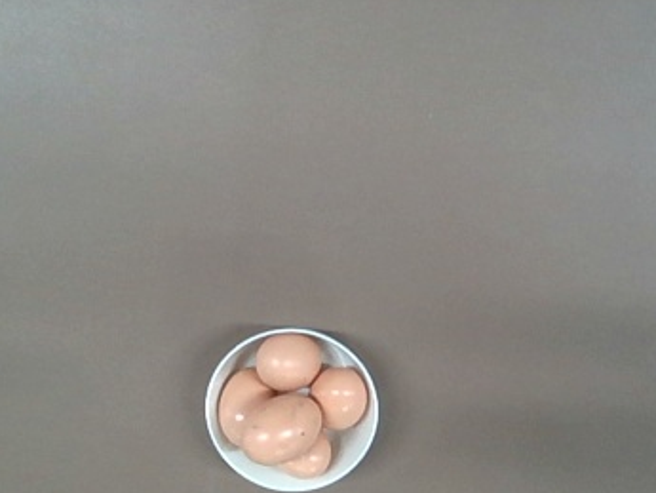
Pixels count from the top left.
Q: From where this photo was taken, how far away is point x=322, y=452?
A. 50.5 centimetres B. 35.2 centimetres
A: A
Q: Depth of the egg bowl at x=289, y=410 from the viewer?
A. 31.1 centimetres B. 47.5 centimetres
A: B
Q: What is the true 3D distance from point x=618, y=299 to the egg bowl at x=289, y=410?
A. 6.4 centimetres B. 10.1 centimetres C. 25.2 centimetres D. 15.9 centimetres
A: C
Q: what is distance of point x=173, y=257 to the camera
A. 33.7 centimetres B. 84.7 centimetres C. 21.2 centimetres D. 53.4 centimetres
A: D
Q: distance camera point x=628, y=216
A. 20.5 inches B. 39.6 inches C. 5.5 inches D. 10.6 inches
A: A
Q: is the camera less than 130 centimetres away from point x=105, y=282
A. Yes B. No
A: A
